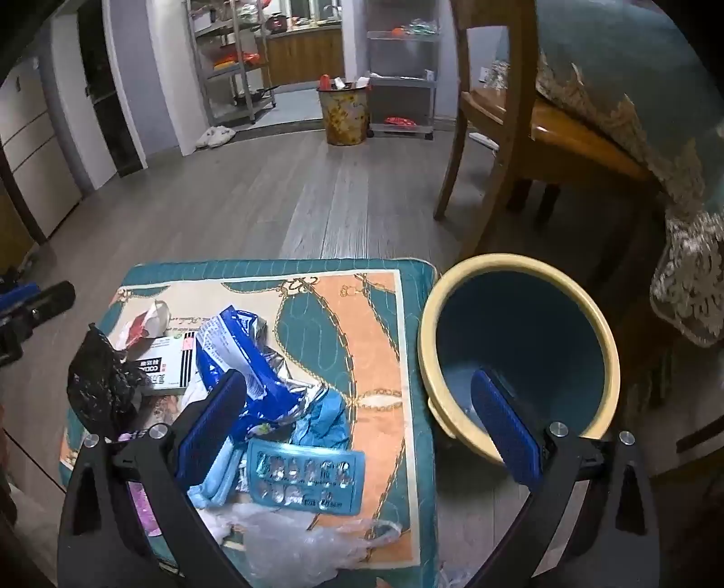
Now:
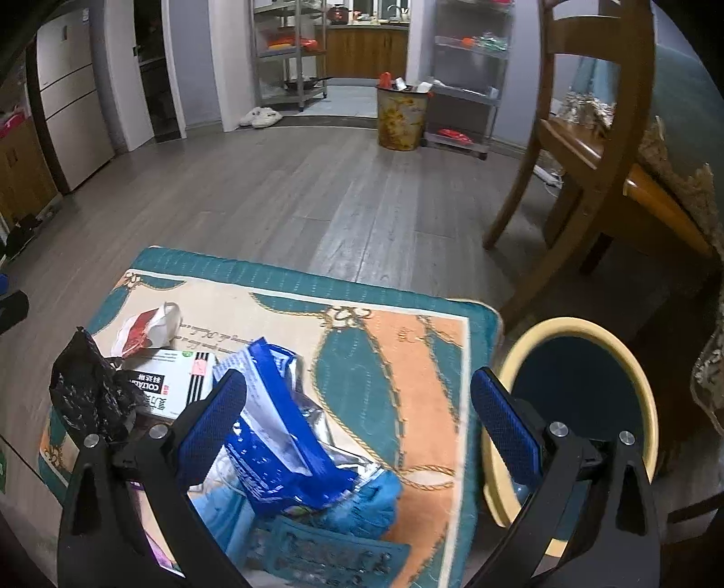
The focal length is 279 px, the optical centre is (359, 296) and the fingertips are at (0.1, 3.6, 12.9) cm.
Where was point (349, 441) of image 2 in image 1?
[307, 377]
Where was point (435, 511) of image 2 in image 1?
[389, 428]
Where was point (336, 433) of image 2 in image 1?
[294, 371]
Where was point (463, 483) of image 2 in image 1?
[410, 402]
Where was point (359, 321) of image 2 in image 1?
[309, 287]
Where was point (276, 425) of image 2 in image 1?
[243, 364]
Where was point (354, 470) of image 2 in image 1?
[303, 392]
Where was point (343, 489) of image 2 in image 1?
[293, 406]
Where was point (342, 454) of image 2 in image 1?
[296, 383]
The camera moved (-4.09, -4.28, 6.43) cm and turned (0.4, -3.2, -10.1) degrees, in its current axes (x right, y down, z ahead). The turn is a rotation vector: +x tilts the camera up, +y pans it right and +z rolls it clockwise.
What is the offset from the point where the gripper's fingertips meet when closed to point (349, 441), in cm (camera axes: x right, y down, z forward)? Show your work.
Match in image 1: (307, 377)
Lens distortion: too large to triangulate
Depth ≈ 20.9 cm
Right of the camera ≈ -0.8 cm
Down from the camera ≈ 12.0 cm
From the fingertips = (right, down, depth) - fingertips = (-0.8, 12.0, 20.9) - (0.1, 3.6, 12.9) = (-0.9, 8.4, 8.0) cm
Would closing now pinch that exact spot? no
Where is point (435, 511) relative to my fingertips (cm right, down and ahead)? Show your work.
Match in image 1: (389, 428)
Lens distortion: too large to triangulate
Depth ≈ 16.6 cm
Right of the camera ≈ 6.0 cm
Down from the camera ≈ 17.0 cm
From the fingertips = (right, down, depth) - fingertips = (6.0, 17.0, 16.6) - (0.1, 3.6, 12.9) = (5.9, 13.4, 3.7) cm
Would closing now pinch that exact spot? no
